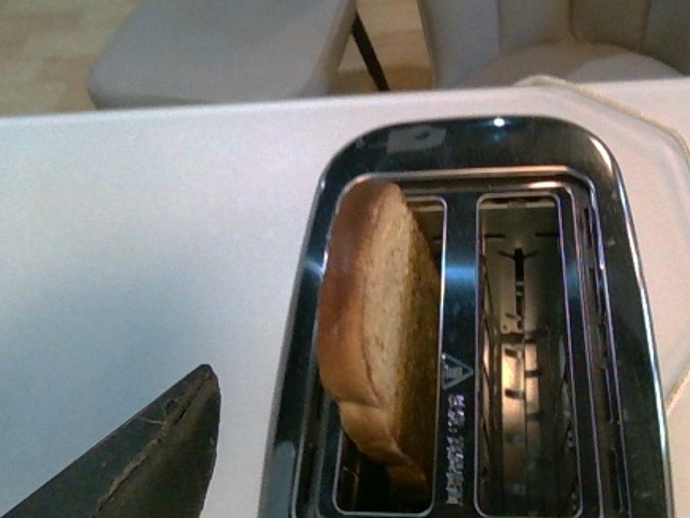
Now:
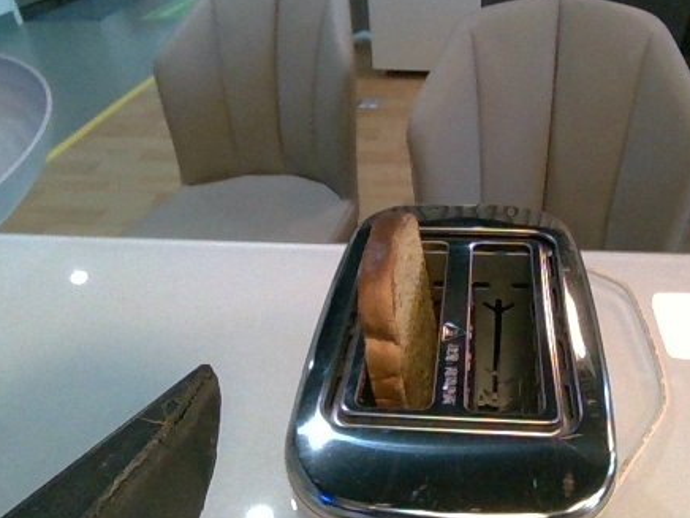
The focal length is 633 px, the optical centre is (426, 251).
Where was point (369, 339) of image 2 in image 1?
[344, 404]
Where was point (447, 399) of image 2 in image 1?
[451, 497]
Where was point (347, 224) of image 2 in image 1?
[342, 20]
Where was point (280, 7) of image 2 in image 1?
out of view
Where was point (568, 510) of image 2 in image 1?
out of view
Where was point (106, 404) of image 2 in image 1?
[95, 341]
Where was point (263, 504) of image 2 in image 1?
hidden
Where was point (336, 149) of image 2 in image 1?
out of view
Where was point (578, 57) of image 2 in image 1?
out of view
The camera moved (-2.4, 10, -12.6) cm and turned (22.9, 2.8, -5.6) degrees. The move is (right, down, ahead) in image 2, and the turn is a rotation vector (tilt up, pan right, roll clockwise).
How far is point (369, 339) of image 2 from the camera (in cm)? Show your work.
Match in image 1: (344, 404)
Lens distortion: small
With the camera's turn undone = (344, 404) rotated by (-22.9, -2.8, 5.6) degrees = (260, 708)
Shift in y = 708 - 339 = 369 px
Pixels from centre = 708 - 251 = 457 px
Depth = (focal length * move down - pixels from centre * move ahead) / shift = (633 * 10 - 457 * (-12.6)) / 369 = (6330 - (-5758.2)) / 369 = 12088.2 / 369 = 32.8 cm
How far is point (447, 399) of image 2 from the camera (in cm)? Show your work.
Match in image 1: (451, 497)
Lens distortion: small
With the camera's turn undone = (451, 497) rotated by (-22.9, -2.8, 5.6) degrees = (376, 865)
Shift in y = 865 - 399 = 466 px
Pixels from centre = 865 - 251 = 614 px
Depth = (focal length * move down - pixels from centre * move ahead) / shift = (633 * 10 - 614 * (-12.6)) / 466 = (6330 - (-7736.4)) / 466 = 14066.4 / 466 = 30.2 cm
